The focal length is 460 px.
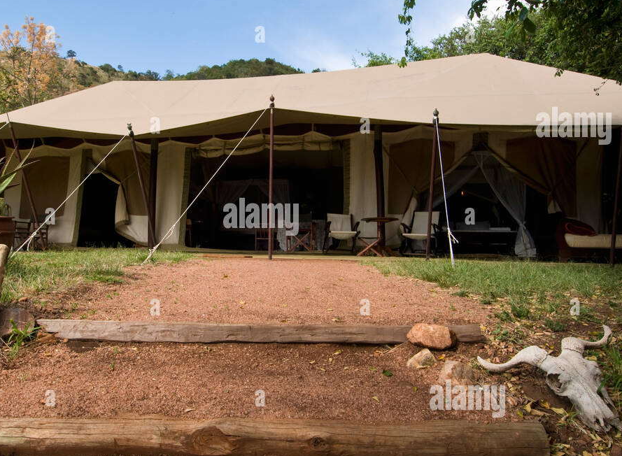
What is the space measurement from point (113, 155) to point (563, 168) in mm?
8220

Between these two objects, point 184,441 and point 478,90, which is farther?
point 478,90

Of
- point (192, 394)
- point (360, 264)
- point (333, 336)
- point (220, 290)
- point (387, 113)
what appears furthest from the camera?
point (387, 113)

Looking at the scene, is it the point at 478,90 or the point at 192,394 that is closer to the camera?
the point at 192,394

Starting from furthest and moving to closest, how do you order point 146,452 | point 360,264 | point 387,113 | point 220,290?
point 387,113
point 360,264
point 220,290
point 146,452

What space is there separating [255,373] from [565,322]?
2188 millimetres

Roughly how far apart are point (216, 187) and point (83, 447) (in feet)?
30.3

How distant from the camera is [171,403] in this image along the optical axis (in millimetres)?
2264

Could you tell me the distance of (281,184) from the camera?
11.2 m

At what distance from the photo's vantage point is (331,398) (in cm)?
242

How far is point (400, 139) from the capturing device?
873cm

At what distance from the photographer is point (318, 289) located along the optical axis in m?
4.17

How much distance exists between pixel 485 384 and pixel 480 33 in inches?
804

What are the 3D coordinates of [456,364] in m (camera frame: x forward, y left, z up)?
(2.72, -0.82, -0.79)

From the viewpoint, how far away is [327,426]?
209 cm

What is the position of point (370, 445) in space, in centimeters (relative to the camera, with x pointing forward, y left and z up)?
(205, -26, -97)

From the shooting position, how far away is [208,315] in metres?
3.32

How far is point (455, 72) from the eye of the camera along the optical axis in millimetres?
9135

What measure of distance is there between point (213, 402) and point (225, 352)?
0.54 m

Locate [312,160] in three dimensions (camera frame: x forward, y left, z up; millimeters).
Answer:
(10976, 5, 1576)

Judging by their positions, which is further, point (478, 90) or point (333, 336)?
point (478, 90)

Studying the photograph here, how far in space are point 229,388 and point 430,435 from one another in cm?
103

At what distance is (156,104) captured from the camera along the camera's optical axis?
9090 mm
